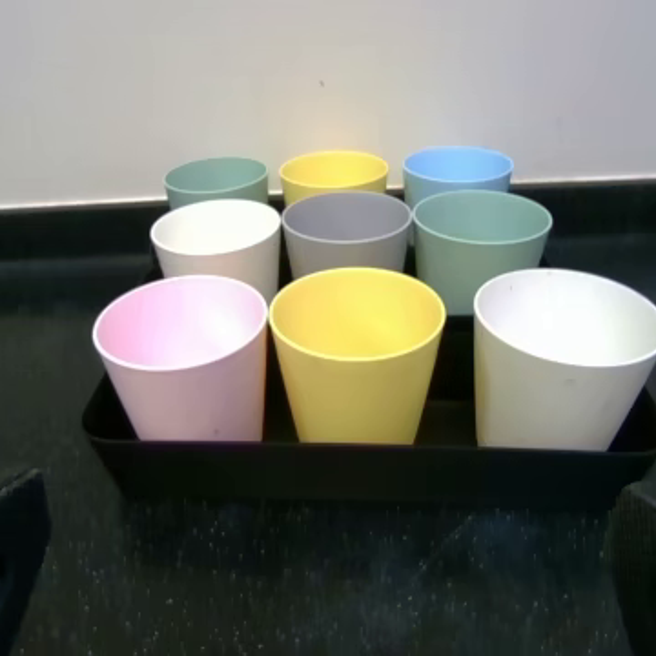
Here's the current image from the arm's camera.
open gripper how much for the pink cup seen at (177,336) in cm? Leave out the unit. 6.8
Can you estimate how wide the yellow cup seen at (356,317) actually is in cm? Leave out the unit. 6.6
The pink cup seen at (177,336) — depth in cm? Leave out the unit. 29.1
